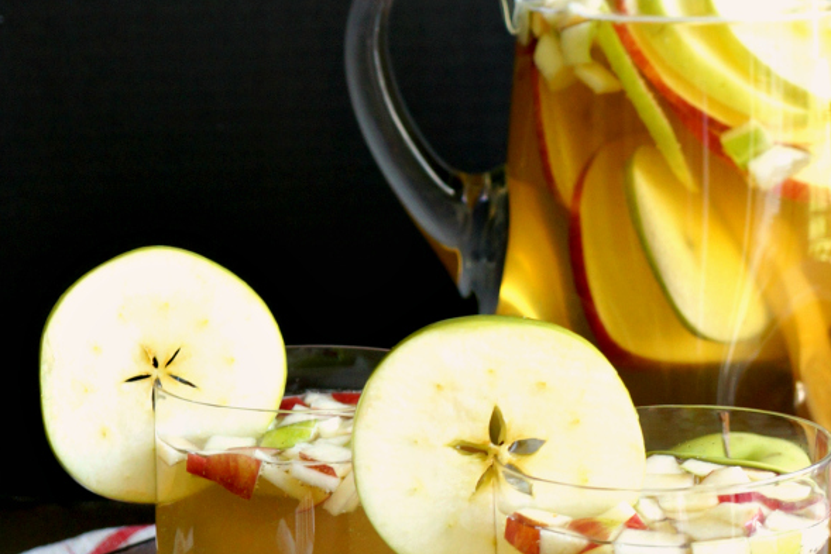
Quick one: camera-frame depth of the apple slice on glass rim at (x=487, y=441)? Approx. 73.5 centimeters
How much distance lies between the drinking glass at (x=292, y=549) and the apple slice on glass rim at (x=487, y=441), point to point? Approx. 6.8 centimeters
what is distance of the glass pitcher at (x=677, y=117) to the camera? Approx. 87.0 centimeters
